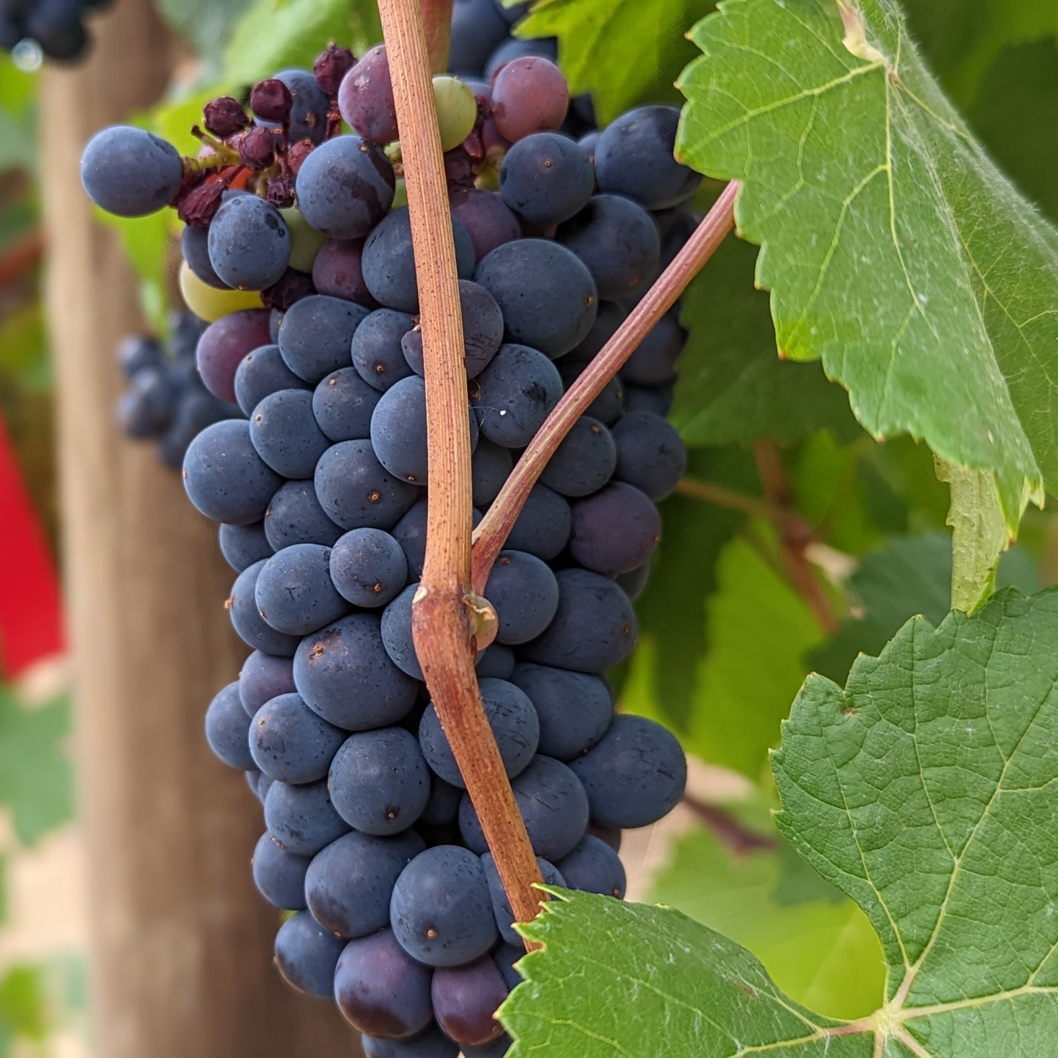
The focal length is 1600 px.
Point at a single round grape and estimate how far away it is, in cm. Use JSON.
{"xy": [351, 674], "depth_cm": 17.7}
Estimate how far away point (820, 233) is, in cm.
17.1
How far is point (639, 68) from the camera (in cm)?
20.5
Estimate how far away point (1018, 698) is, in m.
0.181
